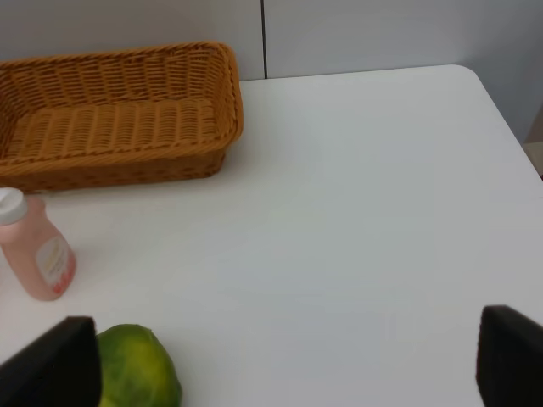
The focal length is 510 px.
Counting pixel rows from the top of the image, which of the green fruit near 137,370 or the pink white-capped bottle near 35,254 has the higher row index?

The green fruit.

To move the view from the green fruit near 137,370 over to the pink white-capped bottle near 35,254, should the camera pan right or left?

Left.

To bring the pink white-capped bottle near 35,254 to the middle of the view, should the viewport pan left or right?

Left.

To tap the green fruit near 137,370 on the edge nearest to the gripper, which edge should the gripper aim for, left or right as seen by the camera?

Right.

